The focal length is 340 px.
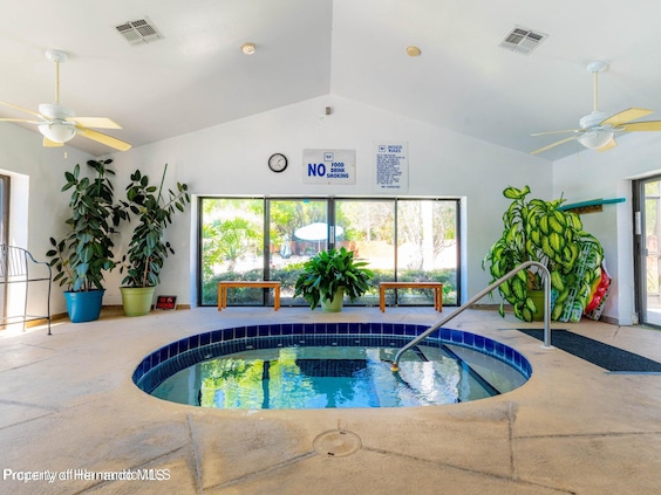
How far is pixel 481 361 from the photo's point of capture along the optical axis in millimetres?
3512

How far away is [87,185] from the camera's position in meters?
4.58

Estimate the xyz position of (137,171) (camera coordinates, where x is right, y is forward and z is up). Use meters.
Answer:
(-2.90, 5.19, 1.15)

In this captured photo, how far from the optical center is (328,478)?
142 cm

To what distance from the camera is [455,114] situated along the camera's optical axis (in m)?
5.02

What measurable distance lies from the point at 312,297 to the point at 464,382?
8.51 ft

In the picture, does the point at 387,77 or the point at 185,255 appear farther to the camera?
the point at 185,255

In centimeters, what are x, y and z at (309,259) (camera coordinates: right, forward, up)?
(-34, 579, -19)

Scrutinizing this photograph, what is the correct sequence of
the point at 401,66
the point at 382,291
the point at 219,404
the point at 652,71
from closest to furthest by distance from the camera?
the point at 219,404 → the point at 652,71 → the point at 401,66 → the point at 382,291

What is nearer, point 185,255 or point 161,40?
point 161,40

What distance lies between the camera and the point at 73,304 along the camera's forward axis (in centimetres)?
449

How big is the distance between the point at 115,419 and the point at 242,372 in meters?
1.42

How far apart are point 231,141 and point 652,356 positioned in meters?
5.77

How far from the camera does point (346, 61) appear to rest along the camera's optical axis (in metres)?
4.55

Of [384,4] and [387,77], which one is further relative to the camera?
[387,77]

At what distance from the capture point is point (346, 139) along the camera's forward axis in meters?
5.57

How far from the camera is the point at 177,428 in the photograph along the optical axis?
182 cm

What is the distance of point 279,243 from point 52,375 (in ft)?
11.7

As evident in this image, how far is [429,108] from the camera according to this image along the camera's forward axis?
5.08 metres

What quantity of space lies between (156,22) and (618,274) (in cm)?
597

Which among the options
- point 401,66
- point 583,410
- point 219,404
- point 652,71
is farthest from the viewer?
point 401,66

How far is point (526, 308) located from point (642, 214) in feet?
6.31

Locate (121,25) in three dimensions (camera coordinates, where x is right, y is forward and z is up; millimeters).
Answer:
(-1851, 3057, 1973)
